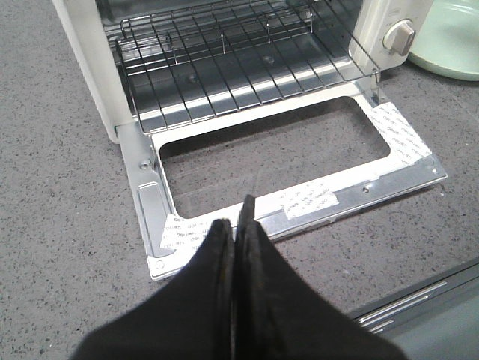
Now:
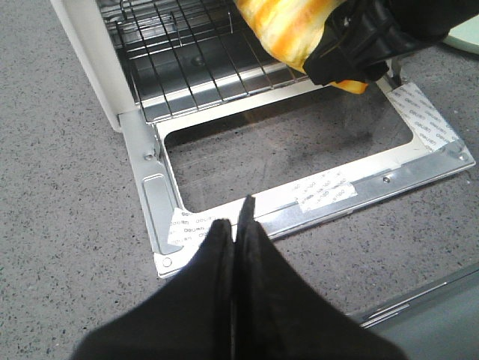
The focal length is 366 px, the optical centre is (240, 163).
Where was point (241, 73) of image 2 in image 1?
[232, 90]
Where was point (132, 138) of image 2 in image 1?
[129, 148]
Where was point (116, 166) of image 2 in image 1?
[111, 176]
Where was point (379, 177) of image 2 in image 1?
[359, 187]
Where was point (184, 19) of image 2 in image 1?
[180, 40]
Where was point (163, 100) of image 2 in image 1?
[159, 114]
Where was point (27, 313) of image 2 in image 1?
[22, 315]
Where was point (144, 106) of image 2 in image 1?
[142, 118]
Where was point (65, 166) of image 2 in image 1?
[62, 175]
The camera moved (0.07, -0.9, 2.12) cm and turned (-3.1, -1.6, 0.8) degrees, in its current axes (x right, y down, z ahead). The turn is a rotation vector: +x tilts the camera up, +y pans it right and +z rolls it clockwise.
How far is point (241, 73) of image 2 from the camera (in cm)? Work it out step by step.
Same point in image 1: (232, 90)
Lens distortion: small
Without the rotation = (232, 90) rotated by (3.1, 1.6, -0.8) degrees = (241, 69)
Disparity in y = 69 - 73 = -4 px, too small to triangulate
Estimated depth: about 37.4 cm
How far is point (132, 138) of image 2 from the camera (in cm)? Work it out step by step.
Same point in image 1: (129, 148)
Lens distortion: small
Without the rotation = (129, 148) rotated by (3.1, 1.6, -0.8) degrees = (139, 130)
Disparity in y = 130 - 138 = -8 px, too small to triangulate
Estimated depth: about 33.4 cm
